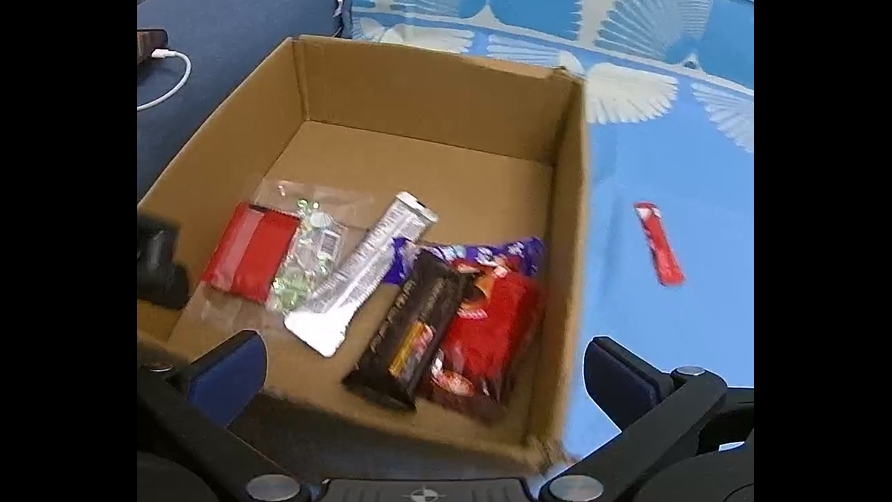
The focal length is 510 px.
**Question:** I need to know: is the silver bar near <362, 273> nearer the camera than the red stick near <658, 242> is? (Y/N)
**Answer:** Y.

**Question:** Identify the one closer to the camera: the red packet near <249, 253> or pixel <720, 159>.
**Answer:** That's the red packet near <249, 253>.

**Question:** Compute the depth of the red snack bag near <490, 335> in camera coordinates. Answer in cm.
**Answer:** The camera is 35.4 cm from the red snack bag near <490, 335>.

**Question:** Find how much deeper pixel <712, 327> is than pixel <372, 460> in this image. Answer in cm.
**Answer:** About 15.7 cm further away.

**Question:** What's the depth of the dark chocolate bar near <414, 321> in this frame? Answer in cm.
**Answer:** Around 34.7 cm.

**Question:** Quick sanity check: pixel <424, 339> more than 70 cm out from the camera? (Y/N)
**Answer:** N.

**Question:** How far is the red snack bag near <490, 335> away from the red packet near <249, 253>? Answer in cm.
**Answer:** 19.1 cm or so.

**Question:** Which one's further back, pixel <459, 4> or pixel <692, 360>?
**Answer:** That would be pixel <459, 4>.

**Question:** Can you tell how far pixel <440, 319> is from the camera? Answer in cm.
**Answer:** Approximately 34.7 cm.

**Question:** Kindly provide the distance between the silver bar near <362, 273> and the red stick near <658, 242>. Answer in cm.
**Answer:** It comes to 28.5 cm.

